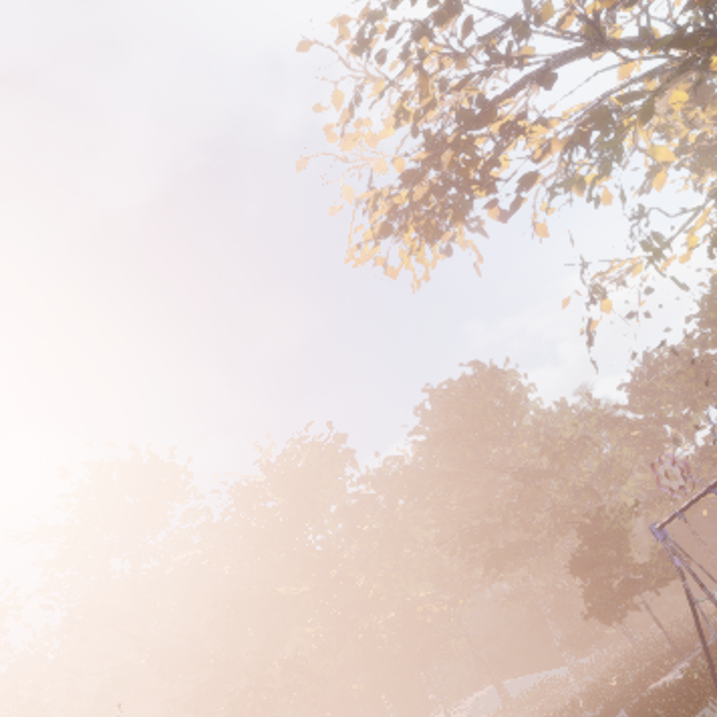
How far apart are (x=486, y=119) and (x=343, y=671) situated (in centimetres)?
6033

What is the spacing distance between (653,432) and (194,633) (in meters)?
44.7

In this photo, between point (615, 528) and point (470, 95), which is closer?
point (470, 95)

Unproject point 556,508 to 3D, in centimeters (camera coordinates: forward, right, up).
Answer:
(5360, 1623, -1184)

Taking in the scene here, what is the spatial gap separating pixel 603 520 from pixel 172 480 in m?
47.1

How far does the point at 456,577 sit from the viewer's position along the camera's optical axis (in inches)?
3184

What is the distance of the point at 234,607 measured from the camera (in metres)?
58.9

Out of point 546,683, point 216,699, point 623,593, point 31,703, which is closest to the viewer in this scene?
point 623,593

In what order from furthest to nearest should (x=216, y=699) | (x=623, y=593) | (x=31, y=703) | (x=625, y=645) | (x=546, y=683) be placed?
(x=546, y=683) → (x=625, y=645) → (x=216, y=699) → (x=31, y=703) → (x=623, y=593)

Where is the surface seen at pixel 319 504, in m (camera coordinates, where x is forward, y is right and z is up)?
(75.79, -4.32, -16.14)

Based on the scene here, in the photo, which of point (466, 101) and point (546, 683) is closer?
point (466, 101)

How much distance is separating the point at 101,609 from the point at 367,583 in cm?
2878

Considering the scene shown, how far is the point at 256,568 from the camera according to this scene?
69669 mm

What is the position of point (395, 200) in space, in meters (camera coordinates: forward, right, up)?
(27.34, 1.66, 6.98)

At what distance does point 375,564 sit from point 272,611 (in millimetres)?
12007

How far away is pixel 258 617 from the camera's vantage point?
5972 cm

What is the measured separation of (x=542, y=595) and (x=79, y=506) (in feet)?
173

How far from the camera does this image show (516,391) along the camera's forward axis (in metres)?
60.9

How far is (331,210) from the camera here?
82.1 ft

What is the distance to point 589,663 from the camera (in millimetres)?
80470

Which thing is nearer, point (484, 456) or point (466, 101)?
point (466, 101)

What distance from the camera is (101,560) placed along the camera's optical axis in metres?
69.3

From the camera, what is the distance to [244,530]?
222 feet
